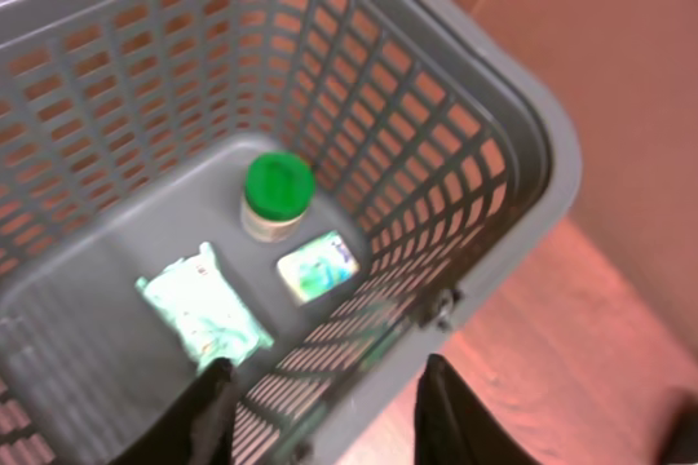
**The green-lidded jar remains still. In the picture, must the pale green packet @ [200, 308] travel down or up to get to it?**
up

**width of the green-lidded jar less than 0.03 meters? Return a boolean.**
False

